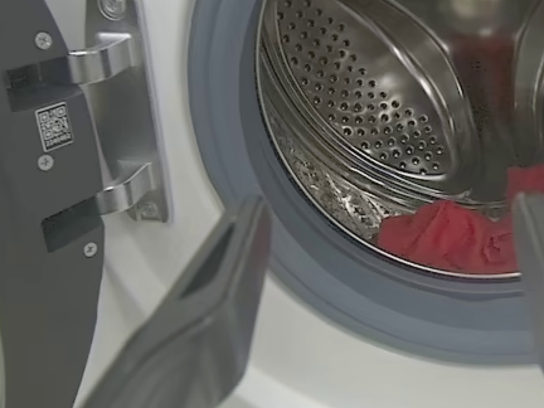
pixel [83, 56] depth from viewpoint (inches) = 13.2
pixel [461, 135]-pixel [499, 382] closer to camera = pixel [499, 382]
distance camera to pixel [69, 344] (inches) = 14.6
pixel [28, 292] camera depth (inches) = 13.4
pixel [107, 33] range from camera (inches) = 14.3
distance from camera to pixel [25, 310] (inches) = 13.4
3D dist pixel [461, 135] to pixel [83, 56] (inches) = 20.3
